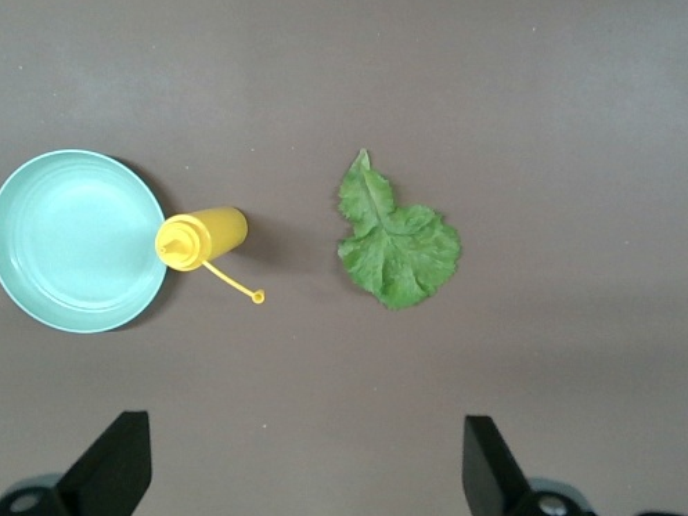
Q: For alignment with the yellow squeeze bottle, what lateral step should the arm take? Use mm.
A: left 103
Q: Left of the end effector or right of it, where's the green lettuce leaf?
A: right
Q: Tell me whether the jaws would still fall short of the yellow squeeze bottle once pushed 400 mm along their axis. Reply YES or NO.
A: NO
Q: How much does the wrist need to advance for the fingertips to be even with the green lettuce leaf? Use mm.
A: 409
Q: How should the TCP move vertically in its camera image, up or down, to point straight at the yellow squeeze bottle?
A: up
